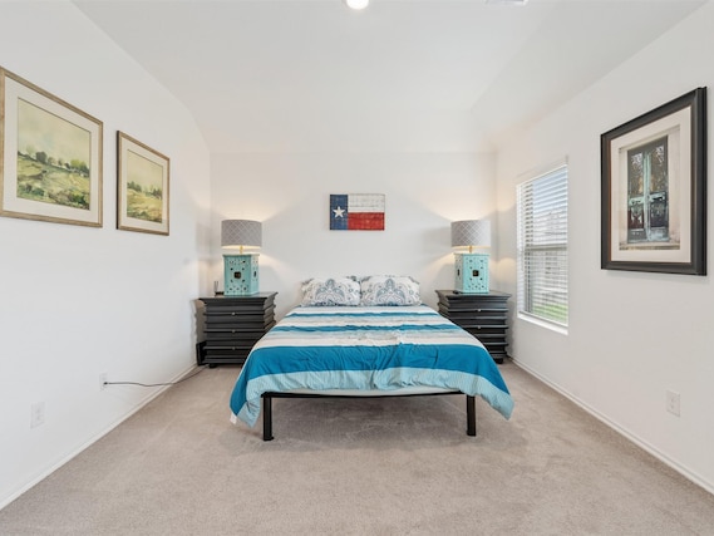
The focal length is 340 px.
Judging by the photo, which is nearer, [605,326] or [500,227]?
[605,326]

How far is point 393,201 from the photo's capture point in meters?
4.25

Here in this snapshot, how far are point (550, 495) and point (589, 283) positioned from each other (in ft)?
5.25

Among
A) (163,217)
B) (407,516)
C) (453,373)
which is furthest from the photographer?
(163,217)

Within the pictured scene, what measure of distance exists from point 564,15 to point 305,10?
1.68 m

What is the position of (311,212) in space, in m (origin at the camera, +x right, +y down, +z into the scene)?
(-0.56, -0.69, 4.24)

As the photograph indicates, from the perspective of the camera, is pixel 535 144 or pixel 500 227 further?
pixel 500 227

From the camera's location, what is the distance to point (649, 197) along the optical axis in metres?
2.06

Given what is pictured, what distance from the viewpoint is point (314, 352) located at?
218cm

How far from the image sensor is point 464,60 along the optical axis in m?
2.78

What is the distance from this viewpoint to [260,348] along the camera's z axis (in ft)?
7.31

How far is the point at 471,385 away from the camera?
2.14m

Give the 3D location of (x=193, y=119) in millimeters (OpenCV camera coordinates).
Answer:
(-1787, -1625, 3755)

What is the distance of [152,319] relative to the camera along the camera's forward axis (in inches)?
115

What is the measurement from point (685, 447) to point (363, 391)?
1769 mm

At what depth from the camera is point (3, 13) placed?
1700 millimetres

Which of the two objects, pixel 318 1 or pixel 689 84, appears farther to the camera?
pixel 318 1

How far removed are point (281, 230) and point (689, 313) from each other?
3.72 meters

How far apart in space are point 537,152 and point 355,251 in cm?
221

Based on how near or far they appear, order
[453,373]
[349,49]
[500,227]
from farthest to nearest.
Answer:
[500,227] → [349,49] → [453,373]

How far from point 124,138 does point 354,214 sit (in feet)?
7.88

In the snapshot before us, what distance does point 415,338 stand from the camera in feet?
7.73

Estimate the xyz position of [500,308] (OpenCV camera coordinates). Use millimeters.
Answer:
(1557, 436, 3682)
